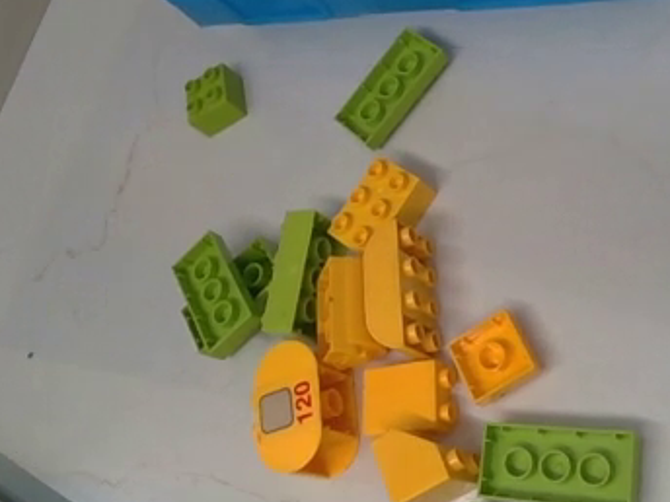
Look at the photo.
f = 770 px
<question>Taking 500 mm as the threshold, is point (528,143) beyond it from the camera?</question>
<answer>No.</answer>
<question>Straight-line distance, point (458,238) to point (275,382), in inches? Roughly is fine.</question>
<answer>Approximately 4 in.</answer>
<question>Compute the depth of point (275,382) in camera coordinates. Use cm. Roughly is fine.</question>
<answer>Approximately 37 cm.</answer>
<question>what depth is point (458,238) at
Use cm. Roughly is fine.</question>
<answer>Approximately 37 cm.</answer>
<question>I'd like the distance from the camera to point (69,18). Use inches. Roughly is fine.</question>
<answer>Approximately 26 in.</answer>
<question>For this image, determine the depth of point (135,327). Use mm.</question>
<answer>Approximately 487 mm.</answer>
